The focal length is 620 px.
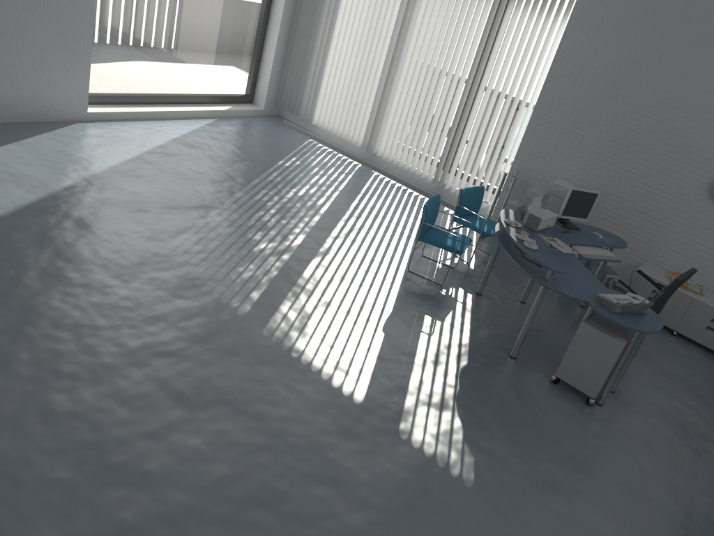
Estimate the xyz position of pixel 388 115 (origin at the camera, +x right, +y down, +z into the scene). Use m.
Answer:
(0.45, -2.15, 8.73)

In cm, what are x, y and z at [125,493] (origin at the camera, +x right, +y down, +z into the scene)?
(-116, 113, 309)

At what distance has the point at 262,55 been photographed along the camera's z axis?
9.65 metres

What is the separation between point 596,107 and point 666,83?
0.75 meters

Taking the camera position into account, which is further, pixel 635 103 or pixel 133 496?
pixel 635 103

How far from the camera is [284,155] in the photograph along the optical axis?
8424 mm

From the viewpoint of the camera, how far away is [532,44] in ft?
25.8

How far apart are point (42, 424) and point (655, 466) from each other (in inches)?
159

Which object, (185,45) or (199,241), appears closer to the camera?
(199,241)

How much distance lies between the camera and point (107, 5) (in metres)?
7.49

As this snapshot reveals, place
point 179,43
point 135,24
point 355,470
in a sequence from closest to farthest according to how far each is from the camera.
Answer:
point 355,470 < point 135,24 < point 179,43

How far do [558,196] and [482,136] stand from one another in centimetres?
155

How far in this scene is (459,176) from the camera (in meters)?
8.36

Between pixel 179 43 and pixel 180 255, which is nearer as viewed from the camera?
pixel 180 255

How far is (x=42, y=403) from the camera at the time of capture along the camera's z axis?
346cm

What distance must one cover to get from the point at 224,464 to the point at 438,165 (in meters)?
6.38

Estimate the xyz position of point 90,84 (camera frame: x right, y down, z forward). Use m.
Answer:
(-3.35, -2.32, 7.80)

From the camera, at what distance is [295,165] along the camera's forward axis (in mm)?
8206

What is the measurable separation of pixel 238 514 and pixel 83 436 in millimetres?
952

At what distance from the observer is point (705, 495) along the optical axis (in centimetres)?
431

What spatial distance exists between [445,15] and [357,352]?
513 centimetres

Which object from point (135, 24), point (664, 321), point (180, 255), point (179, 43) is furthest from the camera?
point (179, 43)

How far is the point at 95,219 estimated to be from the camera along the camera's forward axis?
548 centimetres
